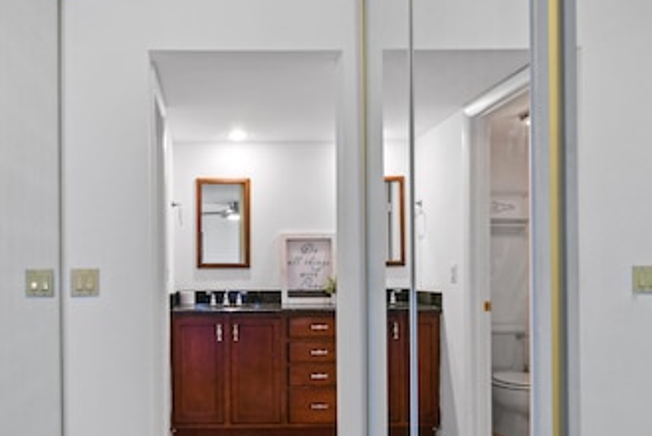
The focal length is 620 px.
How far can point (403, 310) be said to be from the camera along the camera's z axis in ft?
6.78

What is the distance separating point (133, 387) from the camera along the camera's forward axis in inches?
101

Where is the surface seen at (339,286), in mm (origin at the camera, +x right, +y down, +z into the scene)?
(49, 322, 2904)

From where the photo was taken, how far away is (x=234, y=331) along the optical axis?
4182 mm

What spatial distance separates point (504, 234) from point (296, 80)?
2.34 metres

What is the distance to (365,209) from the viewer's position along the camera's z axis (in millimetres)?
2766

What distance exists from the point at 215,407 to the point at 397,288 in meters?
2.44

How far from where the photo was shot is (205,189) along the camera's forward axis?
508cm

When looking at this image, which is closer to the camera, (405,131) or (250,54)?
(405,131)

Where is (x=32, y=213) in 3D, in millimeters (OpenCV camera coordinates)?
(-1069, -23, 2104)

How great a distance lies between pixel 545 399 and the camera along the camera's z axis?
1194mm

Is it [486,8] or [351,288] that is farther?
[351,288]

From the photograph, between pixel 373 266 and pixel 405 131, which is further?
pixel 373 266

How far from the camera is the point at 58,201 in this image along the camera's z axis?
252 centimetres

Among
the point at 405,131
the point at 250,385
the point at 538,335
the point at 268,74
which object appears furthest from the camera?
the point at 250,385

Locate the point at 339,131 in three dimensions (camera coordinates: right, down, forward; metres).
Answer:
(0.04, -0.39, 2.93)

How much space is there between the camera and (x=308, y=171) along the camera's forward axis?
207 inches

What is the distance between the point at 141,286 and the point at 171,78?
4.14 feet

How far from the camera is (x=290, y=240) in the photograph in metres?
5.17

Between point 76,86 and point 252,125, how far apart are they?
2.08 meters

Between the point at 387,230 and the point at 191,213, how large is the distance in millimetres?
2912

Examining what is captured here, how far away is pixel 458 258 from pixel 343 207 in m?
1.34

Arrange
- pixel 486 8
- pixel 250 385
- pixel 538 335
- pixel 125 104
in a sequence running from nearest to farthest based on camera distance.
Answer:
1. pixel 538 335
2. pixel 486 8
3. pixel 125 104
4. pixel 250 385
